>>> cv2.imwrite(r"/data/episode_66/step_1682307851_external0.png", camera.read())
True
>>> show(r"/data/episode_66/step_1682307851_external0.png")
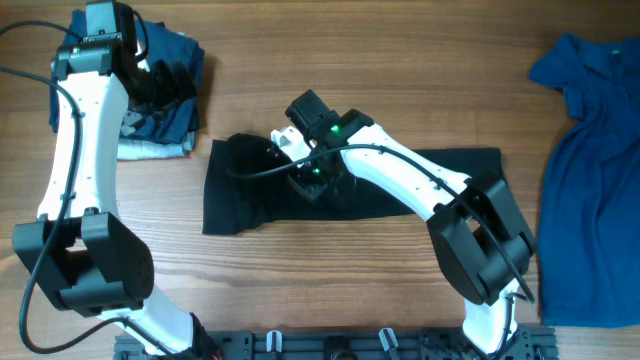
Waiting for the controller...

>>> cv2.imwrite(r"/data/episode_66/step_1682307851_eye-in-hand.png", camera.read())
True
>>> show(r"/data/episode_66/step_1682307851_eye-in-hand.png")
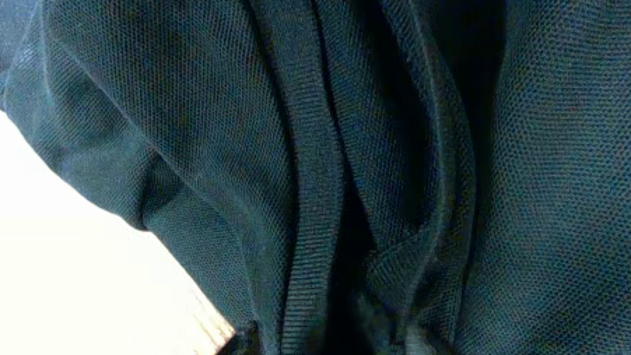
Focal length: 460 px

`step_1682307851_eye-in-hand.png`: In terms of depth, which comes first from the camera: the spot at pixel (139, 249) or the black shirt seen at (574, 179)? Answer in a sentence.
The black shirt seen at (574, 179) is the nearer one.

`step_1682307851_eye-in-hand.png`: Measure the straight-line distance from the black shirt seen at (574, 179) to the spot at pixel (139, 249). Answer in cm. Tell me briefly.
Approximately 14.9 centimeters.

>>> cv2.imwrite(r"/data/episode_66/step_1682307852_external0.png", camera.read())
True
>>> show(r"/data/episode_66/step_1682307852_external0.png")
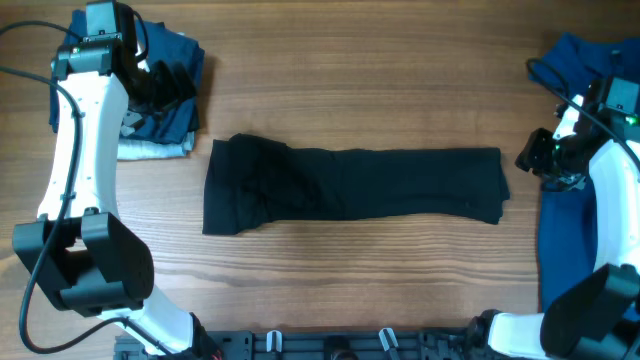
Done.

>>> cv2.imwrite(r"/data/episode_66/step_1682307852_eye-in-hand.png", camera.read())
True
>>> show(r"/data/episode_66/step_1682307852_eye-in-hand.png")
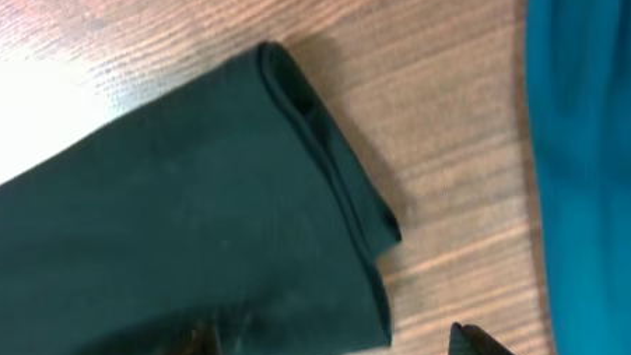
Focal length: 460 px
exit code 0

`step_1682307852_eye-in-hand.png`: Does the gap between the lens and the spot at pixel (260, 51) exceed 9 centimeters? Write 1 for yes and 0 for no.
1

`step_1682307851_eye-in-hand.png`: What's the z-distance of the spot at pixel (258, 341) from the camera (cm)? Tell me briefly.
About 8.6 centimeters from the camera.

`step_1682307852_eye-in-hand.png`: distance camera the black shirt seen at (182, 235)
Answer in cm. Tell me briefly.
Around 23.8 centimeters.

